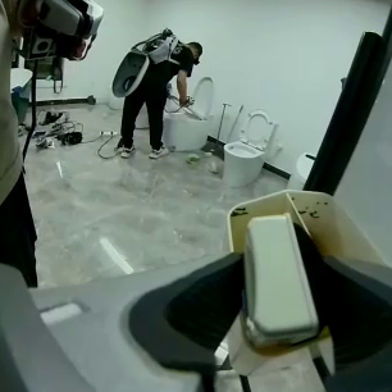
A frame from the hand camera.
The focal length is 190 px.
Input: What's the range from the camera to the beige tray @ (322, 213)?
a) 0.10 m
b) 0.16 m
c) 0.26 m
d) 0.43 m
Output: b
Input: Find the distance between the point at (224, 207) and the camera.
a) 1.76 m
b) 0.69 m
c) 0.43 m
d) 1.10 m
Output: a
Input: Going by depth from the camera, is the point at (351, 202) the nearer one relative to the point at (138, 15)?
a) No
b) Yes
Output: b
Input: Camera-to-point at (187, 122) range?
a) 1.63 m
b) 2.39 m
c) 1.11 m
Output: b
